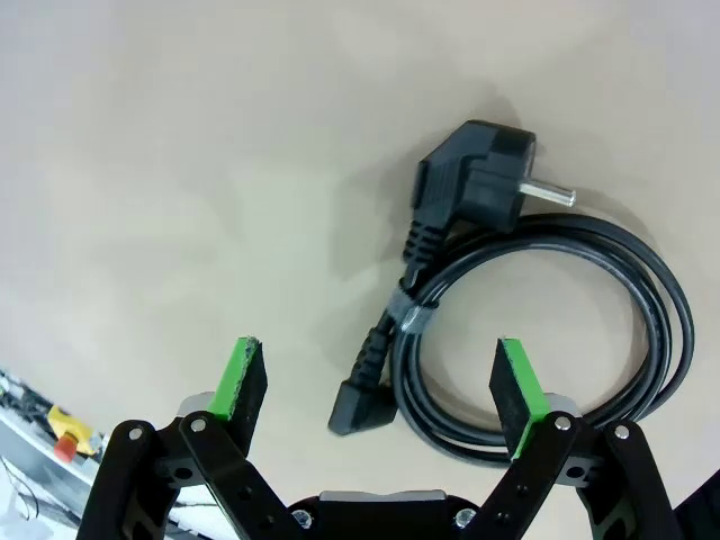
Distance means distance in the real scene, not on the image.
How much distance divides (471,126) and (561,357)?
0.405 ft

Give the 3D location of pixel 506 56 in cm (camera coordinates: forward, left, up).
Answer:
(12.8, -5.3, 8.3)

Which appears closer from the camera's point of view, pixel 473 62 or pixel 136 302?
pixel 473 62

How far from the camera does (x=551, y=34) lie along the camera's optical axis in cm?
12.0

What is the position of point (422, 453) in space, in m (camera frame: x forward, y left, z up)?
(0.232, -0.037, -0.107)

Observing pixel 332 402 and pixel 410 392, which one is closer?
pixel 410 392

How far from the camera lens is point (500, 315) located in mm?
179

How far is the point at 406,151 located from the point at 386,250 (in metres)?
0.04

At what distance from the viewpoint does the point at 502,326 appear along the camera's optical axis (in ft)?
0.59

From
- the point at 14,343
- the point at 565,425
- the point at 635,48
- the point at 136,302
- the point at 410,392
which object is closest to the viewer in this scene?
the point at 565,425

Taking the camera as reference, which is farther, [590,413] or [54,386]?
[54,386]

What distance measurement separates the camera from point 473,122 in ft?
0.42

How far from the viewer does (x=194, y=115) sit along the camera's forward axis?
0.16 m

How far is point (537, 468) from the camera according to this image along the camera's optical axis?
7.9cm

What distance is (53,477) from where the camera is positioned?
675 millimetres

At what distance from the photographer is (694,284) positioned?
0.15 meters

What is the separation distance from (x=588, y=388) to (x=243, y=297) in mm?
189

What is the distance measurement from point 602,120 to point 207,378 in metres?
0.25

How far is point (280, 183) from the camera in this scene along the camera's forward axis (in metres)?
0.17

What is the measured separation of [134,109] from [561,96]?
0.19 metres

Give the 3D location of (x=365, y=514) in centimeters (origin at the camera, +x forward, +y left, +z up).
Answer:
(7.4, -0.1, -4.8)

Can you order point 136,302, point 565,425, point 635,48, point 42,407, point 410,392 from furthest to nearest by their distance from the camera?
1. point 42,407
2. point 136,302
3. point 410,392
4. point 635,48
5. point 565,425

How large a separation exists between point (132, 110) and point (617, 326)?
0.26 metres
